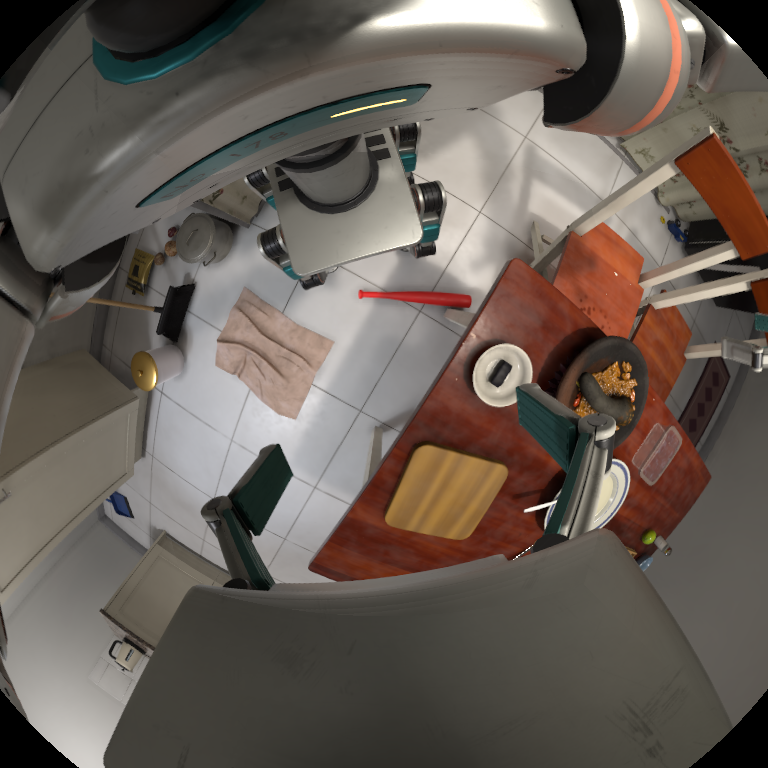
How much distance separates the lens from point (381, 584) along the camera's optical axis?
51mm

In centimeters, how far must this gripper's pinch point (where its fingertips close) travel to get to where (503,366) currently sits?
31.8

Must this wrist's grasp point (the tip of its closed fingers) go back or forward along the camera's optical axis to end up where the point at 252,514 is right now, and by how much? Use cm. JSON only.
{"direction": "back", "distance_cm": 4.4}

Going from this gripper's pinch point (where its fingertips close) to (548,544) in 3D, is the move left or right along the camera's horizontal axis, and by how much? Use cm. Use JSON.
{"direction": "right", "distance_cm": 2.4}

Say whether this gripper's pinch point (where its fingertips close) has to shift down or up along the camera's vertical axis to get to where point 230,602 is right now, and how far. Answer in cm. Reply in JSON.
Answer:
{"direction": "down", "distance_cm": 1.6}

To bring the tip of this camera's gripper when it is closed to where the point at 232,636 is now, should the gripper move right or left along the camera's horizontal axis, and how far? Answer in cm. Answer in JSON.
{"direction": "left", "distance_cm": 3.7}

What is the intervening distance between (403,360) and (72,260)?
3.770ft

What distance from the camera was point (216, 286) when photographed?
1.15m

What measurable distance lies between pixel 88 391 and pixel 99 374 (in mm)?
174

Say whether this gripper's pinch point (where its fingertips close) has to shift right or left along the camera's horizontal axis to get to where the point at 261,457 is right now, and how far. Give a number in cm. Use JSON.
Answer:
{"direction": "left", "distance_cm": 7.9}

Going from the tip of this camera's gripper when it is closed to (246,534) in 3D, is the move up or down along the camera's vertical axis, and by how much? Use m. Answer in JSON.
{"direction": "down", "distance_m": 0.038}

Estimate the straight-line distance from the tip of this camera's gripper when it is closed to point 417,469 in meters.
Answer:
0.35

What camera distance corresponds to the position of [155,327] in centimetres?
120.2

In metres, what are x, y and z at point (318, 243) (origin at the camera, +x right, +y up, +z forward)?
(-0.143, 0.307, 0.587)

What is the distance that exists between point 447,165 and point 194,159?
121.7cm

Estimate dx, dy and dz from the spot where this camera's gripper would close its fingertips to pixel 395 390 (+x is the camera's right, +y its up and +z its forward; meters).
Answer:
(0.041, 0.002, 1.094)

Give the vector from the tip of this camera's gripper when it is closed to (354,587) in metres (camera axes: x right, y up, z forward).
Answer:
(-0.015, -0.013, -0.118)

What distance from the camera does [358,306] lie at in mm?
1165

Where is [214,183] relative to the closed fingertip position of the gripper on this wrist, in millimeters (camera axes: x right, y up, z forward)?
(-177, 229, 43)

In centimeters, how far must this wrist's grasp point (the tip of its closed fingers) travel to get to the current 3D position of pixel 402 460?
36.0
